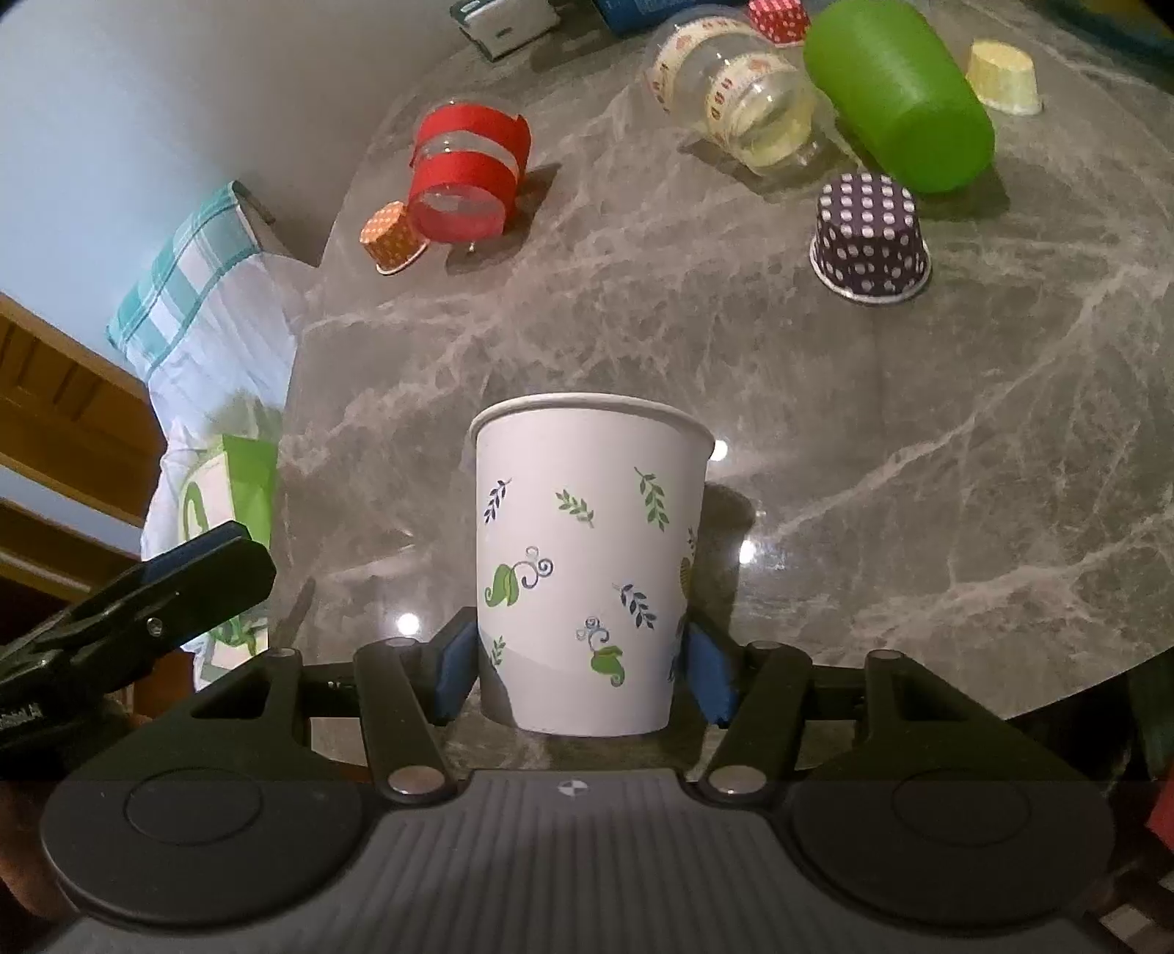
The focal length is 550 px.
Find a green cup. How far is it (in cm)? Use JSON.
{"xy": [899, 92], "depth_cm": 14.1}
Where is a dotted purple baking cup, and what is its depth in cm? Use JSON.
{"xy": [870, 243], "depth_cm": 15.5}
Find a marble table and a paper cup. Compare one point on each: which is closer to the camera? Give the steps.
Marble table: at (918, 456), depth ≈ 15.1 cm
Paper cup: at (591, 566), depth ≈ 11.5 cm
Depths: 11.5 < 15.1
Closer: paper cup
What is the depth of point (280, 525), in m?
0.280
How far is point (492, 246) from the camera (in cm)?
28.4
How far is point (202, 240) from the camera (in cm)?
60.2
